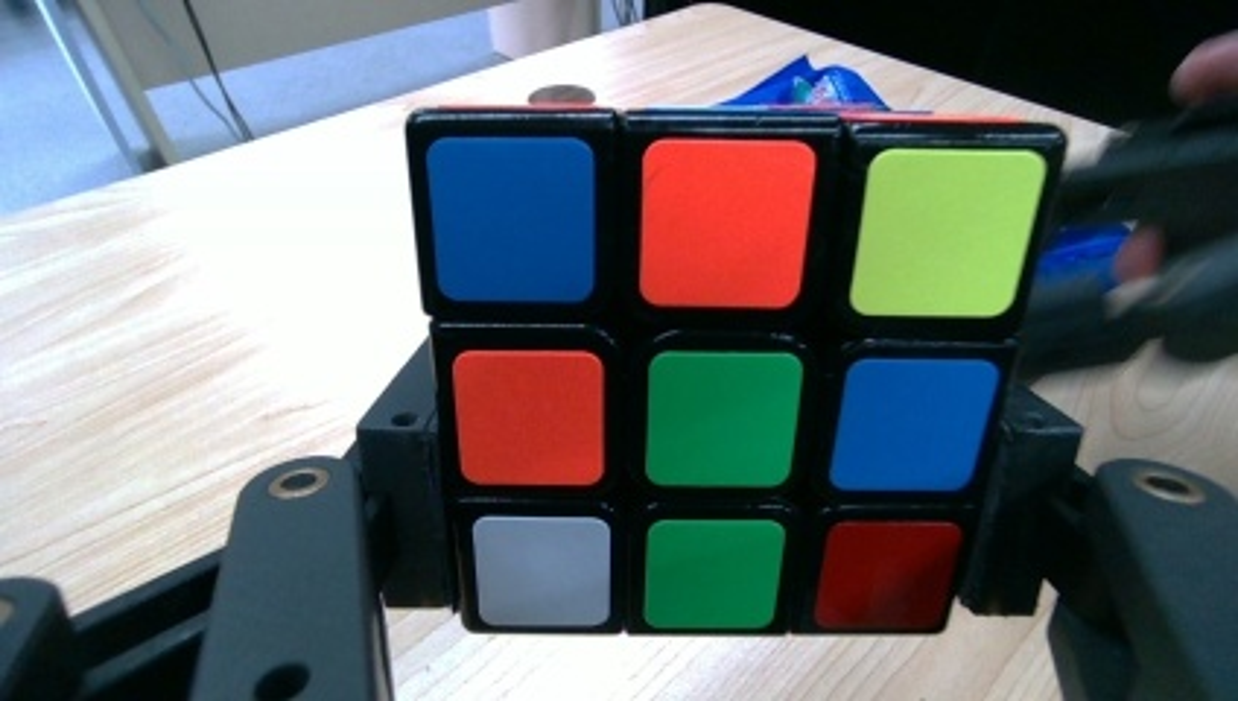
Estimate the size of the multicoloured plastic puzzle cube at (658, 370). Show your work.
Real span ≈ 6.2 cm
Opposite edges: (436, 370), (1011, 370)
Span in pixels = 1011 − 436 = 575 px
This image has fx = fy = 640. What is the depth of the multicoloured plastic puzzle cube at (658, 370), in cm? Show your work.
Depth = focal length × real span ÷ span in pixels = 640 × 6.2 ÷ 575 = 6.9 cm
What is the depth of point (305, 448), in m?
0.238
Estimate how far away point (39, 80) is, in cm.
208.0
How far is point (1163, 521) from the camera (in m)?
0.060
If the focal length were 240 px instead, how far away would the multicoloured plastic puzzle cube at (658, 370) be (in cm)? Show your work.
Depth = focal length × real span ÷ span in pixels = 240 × 6.2 ÷ 575 = 2.6 cm
